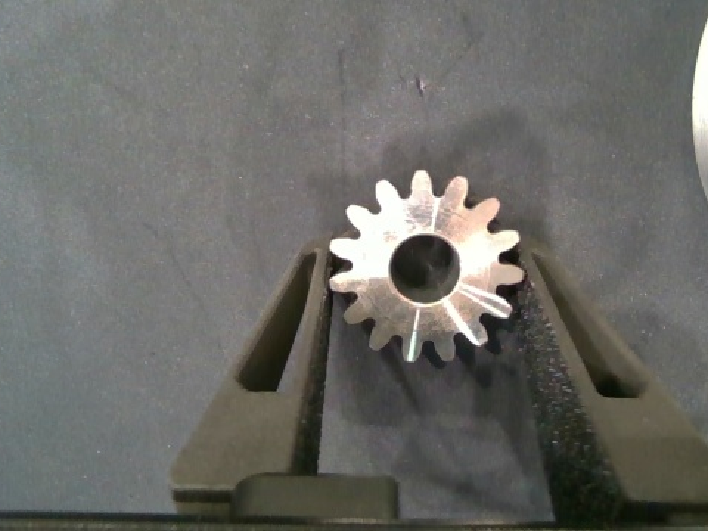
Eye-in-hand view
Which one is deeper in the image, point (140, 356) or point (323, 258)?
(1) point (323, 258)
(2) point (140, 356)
2

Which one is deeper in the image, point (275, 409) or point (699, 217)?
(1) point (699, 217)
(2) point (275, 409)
1

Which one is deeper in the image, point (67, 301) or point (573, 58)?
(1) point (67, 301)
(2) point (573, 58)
1

